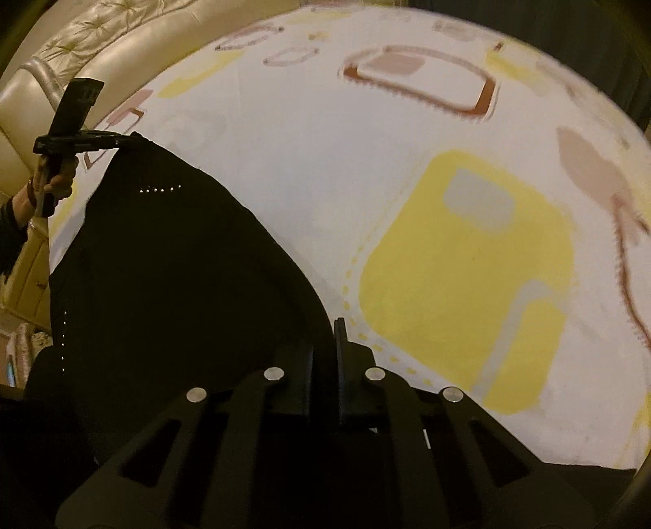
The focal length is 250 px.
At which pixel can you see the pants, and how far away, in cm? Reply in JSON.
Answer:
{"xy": [163, 265], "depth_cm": 18.9}

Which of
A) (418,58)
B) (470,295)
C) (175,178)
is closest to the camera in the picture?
(470,295)

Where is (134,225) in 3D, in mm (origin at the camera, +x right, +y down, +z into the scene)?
(-211, -41, 214)

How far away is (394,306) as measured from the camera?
16.6 centimetres

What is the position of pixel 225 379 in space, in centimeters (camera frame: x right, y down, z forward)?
(-6.6, 7.6, 14.2)

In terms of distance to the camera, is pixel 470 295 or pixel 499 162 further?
pixel 499 162

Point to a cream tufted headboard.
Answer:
(61,61)

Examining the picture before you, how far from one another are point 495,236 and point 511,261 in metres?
0.026

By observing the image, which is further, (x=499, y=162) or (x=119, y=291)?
(x=499, y=162)

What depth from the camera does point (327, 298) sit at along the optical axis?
17.4 centimetres

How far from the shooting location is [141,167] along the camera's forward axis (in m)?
0.233

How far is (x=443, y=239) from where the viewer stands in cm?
18.2

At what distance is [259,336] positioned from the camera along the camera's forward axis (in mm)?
154

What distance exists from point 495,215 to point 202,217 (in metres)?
0.266

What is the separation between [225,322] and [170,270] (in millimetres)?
76

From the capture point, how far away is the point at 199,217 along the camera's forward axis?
0.207m

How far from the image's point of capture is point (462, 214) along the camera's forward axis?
0.189 meters

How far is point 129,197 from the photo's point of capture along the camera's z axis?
0.230 m

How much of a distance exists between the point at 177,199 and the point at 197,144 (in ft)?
0.404
